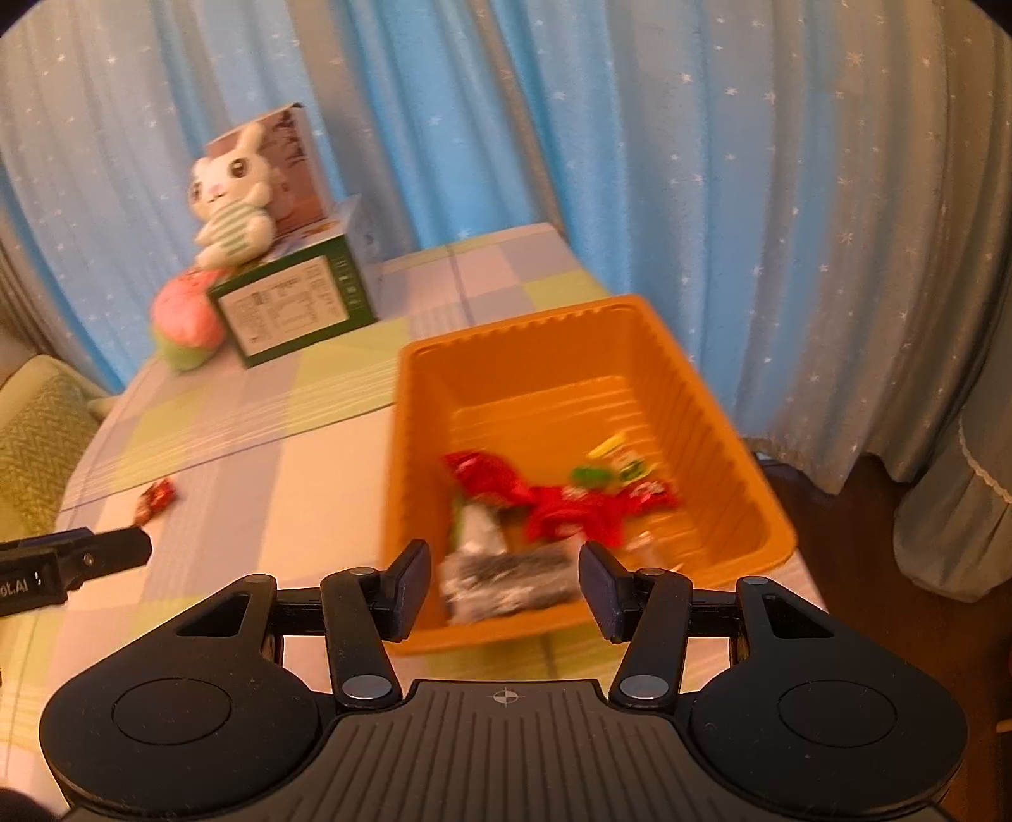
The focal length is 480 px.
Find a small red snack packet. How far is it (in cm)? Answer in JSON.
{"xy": [486, 478], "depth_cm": 31.1}
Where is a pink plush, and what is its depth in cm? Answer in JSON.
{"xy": [184, 315], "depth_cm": 56.8}
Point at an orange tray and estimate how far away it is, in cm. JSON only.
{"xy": [532, 389], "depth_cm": 42.7}
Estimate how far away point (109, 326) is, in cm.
105.0
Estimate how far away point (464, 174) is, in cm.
78.7
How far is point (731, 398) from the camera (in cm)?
108.3
